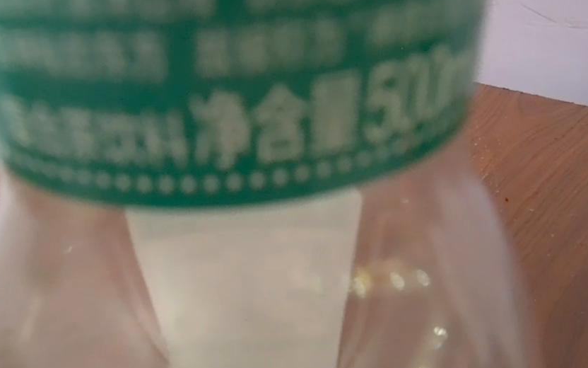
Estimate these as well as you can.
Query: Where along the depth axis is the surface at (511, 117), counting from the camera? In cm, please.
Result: 48.2cm.
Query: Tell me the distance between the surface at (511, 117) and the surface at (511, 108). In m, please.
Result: 0.019m.
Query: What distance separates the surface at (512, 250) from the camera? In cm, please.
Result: 32.5cm.
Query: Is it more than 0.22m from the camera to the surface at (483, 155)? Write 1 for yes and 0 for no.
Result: 1
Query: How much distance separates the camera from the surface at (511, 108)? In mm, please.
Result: 497mm.
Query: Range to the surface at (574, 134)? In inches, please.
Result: 17.8in.
